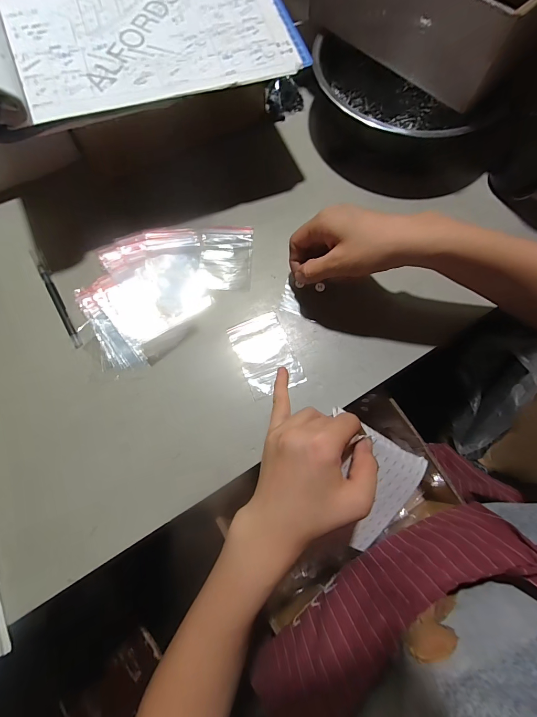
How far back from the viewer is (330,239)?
30.3cm

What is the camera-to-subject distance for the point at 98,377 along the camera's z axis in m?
0.340

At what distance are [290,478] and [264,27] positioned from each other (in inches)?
17.84

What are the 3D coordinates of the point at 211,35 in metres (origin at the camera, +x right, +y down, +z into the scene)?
(-0.059, -0.333, 0.332)

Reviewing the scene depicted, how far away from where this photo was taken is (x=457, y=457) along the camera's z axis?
0.455m

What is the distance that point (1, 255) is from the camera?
1.268 ft

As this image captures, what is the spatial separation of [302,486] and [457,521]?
0.530 feet

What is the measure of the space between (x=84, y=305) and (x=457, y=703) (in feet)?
1.438

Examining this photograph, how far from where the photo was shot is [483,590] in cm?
23.0

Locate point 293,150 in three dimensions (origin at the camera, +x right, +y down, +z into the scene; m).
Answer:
(0.035, -0.290, 0.449)

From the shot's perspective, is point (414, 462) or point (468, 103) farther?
point (468, 103)

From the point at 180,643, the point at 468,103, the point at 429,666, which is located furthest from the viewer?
the point at 468,103

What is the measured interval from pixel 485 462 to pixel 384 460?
1.862 feet

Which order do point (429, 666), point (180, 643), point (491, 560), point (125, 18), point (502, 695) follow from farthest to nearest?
point (125, 18)
point (180, 643)
point (491, 560)
point (429, 666)
point (502, 695)

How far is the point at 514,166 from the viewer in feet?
1.342

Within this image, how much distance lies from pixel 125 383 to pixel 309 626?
287 mm

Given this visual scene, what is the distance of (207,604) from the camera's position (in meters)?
0.266

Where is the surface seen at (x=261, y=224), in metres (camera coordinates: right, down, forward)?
(-0.008, -0.171, 0.412)

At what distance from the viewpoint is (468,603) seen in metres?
0.228

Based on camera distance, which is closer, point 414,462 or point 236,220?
point 414,462

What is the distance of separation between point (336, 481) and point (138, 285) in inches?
11.36

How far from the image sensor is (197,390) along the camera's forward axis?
0.350 m

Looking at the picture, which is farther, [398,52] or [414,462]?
[398,52]
